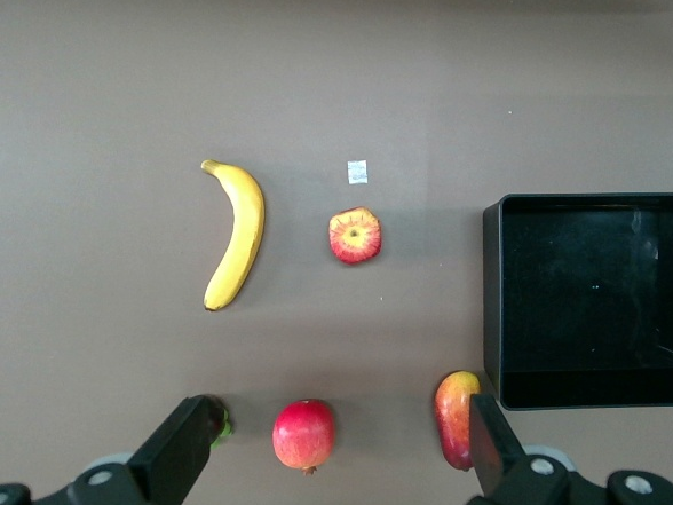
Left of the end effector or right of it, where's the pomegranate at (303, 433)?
Left
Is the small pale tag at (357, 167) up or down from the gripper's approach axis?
Up
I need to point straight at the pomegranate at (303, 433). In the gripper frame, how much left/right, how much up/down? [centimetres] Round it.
7 cm left, 20 cm down
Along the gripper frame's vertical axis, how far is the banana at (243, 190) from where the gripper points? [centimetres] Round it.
9 cm up
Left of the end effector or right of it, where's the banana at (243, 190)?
Left
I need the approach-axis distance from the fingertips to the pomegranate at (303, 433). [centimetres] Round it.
About 34 cm
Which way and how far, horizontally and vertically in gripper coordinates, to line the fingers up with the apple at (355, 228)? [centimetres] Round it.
1 cm left, 4 cm up
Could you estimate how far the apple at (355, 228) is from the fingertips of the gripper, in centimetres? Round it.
About 37 cm
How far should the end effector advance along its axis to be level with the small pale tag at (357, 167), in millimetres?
About 428 mm
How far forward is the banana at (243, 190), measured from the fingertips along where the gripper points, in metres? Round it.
About 0.39 m
